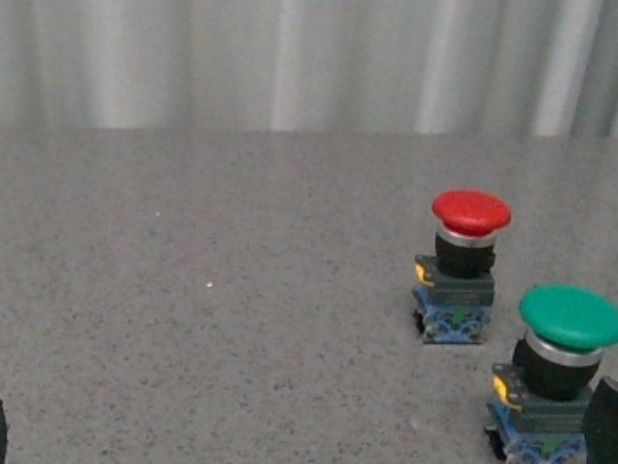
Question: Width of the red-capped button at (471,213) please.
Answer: 1.4 in

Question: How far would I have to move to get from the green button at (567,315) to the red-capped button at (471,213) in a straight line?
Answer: 3.5 in

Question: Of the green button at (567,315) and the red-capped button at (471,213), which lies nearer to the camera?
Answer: the green button

